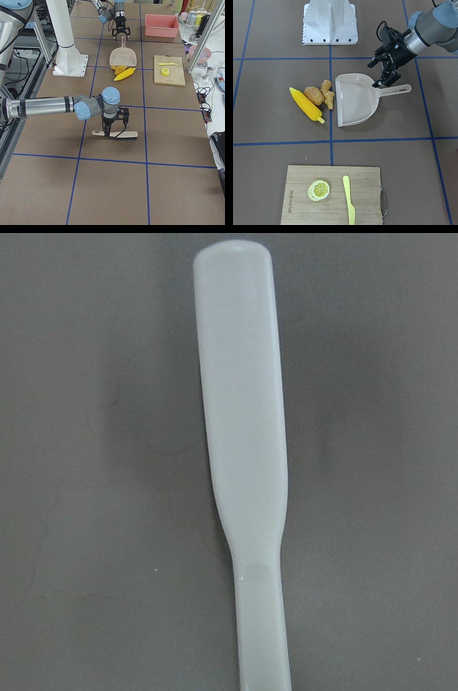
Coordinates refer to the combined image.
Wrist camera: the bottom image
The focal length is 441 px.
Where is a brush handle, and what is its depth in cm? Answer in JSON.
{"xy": [245, 443], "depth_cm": 22.6}
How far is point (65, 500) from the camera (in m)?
0.28
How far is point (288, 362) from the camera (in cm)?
26.6
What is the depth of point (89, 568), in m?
0.28
